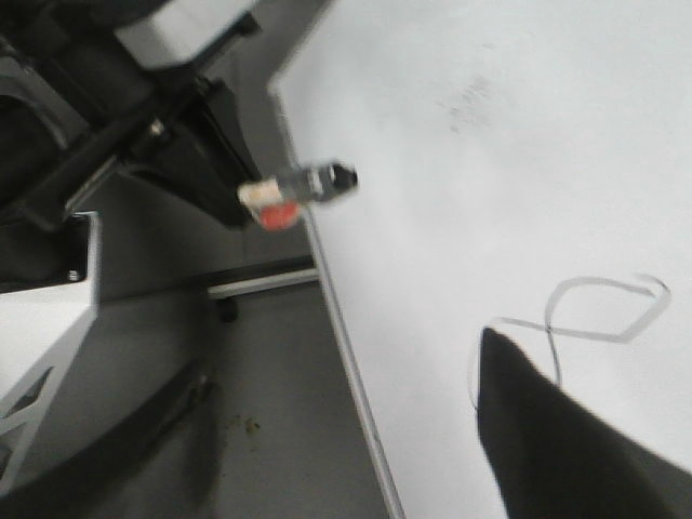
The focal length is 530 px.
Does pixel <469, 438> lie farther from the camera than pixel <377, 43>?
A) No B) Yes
A
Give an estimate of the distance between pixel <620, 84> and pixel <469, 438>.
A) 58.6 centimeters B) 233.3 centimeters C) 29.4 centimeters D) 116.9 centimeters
C
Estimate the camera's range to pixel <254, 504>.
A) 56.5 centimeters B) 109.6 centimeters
B
